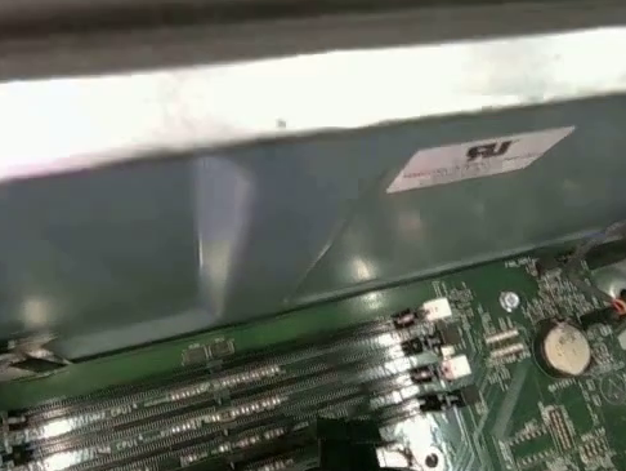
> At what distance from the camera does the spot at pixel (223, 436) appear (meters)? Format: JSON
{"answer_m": 0.167}
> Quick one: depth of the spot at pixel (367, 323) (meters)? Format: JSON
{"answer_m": 0.189}
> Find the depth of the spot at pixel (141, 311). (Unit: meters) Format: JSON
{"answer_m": 0.142}
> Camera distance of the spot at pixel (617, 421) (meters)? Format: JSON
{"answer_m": 0.200}
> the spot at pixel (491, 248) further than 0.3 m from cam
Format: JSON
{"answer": false}
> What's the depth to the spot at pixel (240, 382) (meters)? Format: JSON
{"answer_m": 0.174}
